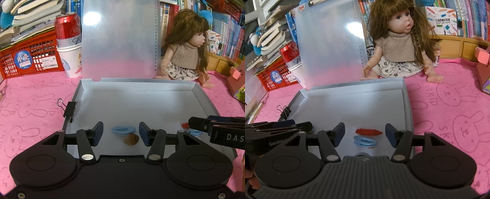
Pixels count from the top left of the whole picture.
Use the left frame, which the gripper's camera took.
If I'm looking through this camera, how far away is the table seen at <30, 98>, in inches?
About 9.4 in.
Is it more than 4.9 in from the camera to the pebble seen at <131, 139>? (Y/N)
Y.
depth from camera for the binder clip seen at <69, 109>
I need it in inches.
That's 7.1 in.
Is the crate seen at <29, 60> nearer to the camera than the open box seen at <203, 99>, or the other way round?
the open box
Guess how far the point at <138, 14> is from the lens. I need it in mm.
263 mm, roughly.
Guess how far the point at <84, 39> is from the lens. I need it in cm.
Close to 25.9 cm.
